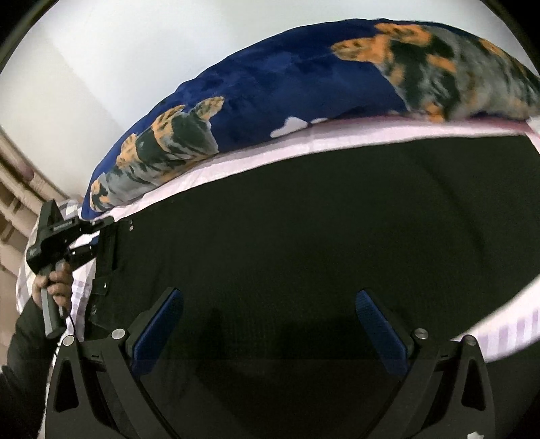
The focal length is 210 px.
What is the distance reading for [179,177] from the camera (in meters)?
0.304

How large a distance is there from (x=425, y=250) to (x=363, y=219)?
2.26 inches

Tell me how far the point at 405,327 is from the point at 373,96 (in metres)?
0.216

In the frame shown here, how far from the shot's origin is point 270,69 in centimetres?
17.4

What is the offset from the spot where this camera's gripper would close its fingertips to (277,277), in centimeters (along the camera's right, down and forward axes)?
(0.7, 0.1, 2.8)

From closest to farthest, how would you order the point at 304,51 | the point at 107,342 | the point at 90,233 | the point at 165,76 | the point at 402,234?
the point at 107,342 → the point at 402,234 → the point at 304,51 → the point at 90,233 → the point at 165,76

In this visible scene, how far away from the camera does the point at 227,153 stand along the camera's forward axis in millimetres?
281

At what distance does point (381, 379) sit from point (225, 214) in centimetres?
20.3

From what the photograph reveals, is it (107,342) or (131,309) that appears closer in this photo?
(107,342)

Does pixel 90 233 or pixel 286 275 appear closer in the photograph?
pixel 286 275

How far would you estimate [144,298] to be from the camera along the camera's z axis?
0.195m

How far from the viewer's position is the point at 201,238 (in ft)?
0.691

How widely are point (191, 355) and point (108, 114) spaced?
550mm

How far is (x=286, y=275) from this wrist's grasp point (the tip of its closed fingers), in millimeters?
30

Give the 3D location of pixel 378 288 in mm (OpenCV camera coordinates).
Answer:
(76, 41, 125)

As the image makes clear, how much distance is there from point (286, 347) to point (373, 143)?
213mm

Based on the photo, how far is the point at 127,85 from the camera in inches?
11.30

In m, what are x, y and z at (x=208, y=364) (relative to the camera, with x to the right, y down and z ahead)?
(-0.048, 0.109, 0.136)

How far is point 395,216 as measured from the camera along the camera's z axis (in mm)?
145

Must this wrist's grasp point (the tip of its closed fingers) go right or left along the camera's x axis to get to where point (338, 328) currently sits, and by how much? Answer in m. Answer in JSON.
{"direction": "right", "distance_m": 0.045}

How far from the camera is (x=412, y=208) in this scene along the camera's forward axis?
141 millimetres

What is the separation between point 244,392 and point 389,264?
5.53 inches

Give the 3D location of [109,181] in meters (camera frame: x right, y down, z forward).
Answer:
(-0.314, -0.094, 0.316)

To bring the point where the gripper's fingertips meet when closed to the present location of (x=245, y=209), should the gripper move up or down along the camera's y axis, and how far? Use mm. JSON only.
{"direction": "up", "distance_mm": 56}

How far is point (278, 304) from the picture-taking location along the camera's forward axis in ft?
0.476

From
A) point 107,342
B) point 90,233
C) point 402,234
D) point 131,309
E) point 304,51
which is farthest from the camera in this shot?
point 90,233

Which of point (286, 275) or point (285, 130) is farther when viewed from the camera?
point (285, 130)
